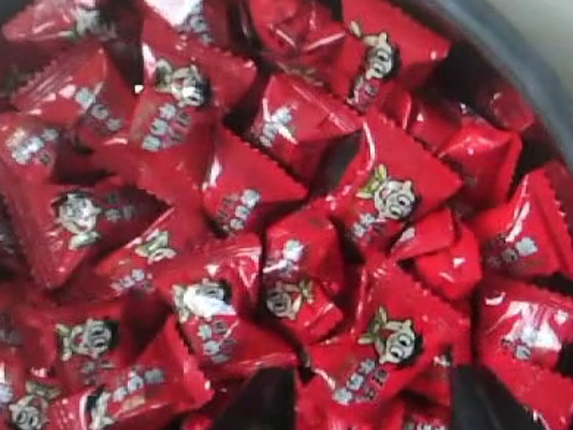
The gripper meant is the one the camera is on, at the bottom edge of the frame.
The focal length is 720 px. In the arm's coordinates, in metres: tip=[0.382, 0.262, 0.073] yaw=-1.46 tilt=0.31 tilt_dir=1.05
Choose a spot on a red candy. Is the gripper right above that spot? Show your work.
Red candy: at (528, 322)
Where the gripper would land: (433, 309)
Offset right in the picture ≈ 0.023 m
Offset up in the picture ≈ -0.004 m
Picture right, in the arm's axes = (cos(yaw), sin(yaw)) = (cos(-1.46), sin(-1.46)) = (0.111, -0.994)
Picture up, in the arm's axes = (-sin(yaw), cos(yaw)) = (0.994, 0.111)
Move = offset right * picture right + offset up * picture up = 0.023 * (0.111, -0.994) + (-0.004) * (0.994, 0.111) = (-0.001, -0.023) m
Target = tip + move = (0.382, 0.262) + (-0.001, -0.023) = (0.381, 0.239) m
Distance to move = sqrt((-0.001)^2 + (-0.023)^2) = 0.023 m
Lined up (within 0.02 m)? 0.023 >= 0.02, so no
